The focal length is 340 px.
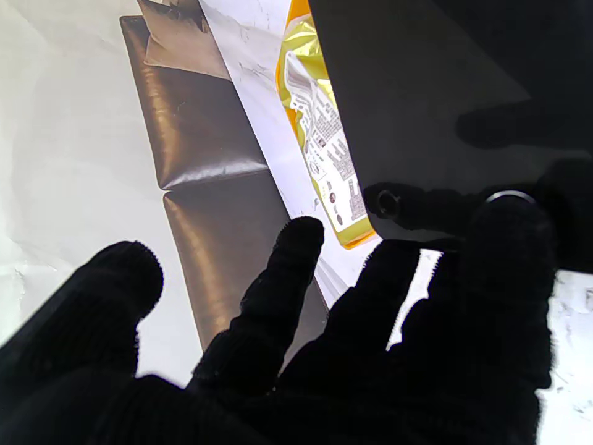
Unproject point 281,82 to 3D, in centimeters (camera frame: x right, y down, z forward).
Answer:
(-1.1, -9.7, 23.4)

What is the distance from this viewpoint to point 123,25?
0.635 m

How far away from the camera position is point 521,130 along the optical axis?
0.242 ft

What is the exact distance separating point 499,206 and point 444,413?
4.2 centimetres

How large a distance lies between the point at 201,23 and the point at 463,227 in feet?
2.528

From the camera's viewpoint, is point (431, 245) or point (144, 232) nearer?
point (431, 245)

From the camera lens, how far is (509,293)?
0.068m

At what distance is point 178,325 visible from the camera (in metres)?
0.442

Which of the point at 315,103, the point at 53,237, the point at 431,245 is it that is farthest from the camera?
the point at 53,237

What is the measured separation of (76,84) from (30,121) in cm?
9.9

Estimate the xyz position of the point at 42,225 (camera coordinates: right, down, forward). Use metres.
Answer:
(-0.347, 0.005, 0.445)

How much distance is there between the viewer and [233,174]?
567 millimetres

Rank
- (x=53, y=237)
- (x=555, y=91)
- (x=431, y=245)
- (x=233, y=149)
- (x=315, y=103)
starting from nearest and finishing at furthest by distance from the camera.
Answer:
(x=555, y=91)
(x=431, y=245)
(x=315, y=103)
(x=53, y=237)
(x=233, y=149)

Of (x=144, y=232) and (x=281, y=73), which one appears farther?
(x=144, y=232)

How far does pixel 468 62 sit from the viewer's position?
0.257 ft

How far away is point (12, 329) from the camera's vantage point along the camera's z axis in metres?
0.390

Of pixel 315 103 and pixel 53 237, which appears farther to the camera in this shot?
pixel 53 237

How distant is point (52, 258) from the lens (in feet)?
1.418

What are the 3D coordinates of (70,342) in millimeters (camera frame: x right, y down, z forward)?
(-44, 23, 63)

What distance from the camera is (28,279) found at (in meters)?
0.414

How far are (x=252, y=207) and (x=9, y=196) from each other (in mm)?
340

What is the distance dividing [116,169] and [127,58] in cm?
23.8

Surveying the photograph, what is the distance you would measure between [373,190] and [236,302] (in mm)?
385
